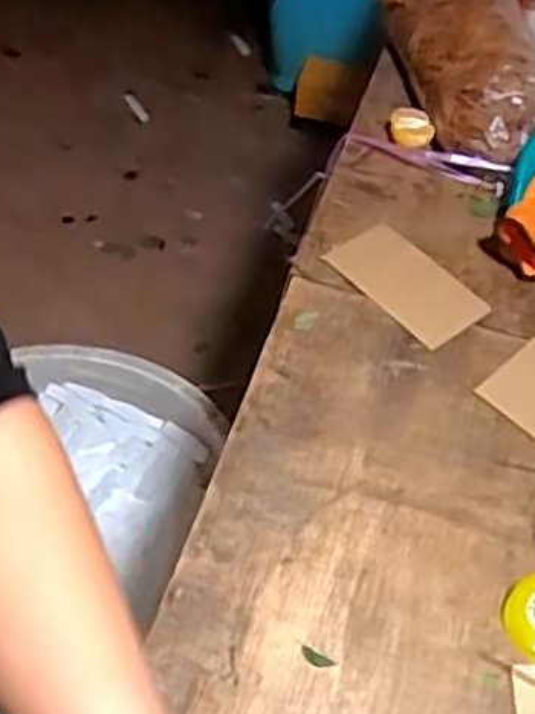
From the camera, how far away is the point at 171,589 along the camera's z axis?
0.643 metres

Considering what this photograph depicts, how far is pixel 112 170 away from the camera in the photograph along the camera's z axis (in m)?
2.126

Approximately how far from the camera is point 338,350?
2.577 ft

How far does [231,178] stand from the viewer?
211.2cm

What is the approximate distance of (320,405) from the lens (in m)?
0.752

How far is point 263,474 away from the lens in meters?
0.708

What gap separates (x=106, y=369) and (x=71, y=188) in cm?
99.6

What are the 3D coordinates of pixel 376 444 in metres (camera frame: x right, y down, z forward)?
(0.086, 0.068, 0.732)

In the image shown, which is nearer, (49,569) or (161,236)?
(49,569)

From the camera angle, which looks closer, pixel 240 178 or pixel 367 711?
pixel 367 711

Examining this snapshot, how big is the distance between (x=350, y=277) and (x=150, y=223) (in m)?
1.264

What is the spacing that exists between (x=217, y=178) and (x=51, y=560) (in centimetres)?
180.2

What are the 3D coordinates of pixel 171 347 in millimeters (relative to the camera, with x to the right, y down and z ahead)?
(-192, -18, 1855)

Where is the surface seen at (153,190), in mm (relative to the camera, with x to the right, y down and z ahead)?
(-255, -372, 2061)

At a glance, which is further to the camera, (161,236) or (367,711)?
(161,236)

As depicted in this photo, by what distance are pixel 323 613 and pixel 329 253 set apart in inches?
13.44

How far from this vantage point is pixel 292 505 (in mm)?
694

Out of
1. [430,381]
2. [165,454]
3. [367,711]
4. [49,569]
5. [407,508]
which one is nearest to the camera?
[49,569]

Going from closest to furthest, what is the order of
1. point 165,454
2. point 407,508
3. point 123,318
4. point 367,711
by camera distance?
point 367,711, point 407,508, point 165,454, point 123,318

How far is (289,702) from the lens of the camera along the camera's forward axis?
0.605 metres

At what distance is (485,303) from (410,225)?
4.70 inches

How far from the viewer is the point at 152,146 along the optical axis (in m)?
2.224

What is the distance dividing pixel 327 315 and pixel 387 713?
1.098 feet
